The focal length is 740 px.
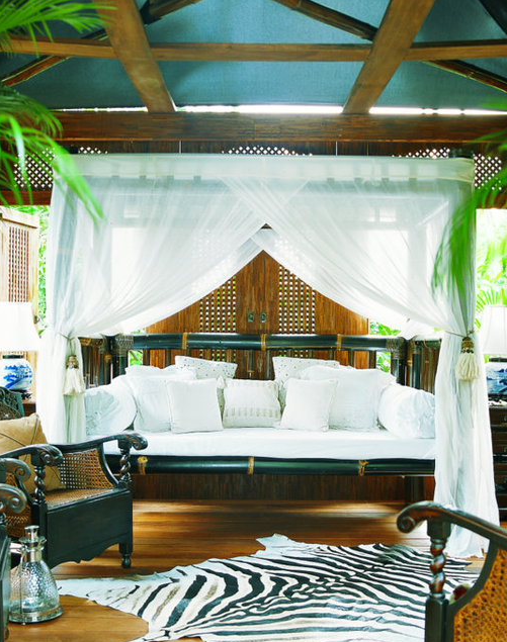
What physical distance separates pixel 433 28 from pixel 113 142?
2.15 meters

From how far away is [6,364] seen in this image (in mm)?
5209

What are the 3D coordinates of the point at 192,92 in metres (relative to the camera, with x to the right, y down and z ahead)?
(-0.40, -1.52, 4.92)

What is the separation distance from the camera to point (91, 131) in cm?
467

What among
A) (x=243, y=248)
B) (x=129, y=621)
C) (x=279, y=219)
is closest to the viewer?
(x=129, y=621)

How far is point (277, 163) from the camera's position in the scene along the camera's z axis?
14.6 feet

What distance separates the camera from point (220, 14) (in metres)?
4.45

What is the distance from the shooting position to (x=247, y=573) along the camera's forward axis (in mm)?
3824

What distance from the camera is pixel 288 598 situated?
3494 mm

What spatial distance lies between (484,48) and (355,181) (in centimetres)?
115

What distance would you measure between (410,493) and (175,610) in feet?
8.73

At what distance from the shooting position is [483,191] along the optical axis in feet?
5.27

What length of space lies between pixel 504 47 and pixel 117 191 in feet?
7.52

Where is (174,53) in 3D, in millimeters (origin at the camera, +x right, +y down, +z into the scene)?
(-388, -1320, 3655)

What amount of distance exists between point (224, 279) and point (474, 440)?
198 centimetres

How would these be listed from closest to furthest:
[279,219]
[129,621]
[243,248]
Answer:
[129,621], [279,219], [243,248]

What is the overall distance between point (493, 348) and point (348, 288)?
1.03 metres

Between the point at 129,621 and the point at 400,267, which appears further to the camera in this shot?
the point at 400,267

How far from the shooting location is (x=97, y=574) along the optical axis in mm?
3842

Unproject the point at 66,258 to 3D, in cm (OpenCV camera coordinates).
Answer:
(-112, -38, 447)

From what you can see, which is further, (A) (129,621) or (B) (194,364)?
(B) (194,364)

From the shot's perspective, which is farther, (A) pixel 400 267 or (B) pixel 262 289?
(B) pixel 262 289

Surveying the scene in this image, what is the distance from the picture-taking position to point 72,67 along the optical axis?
474 centimetres
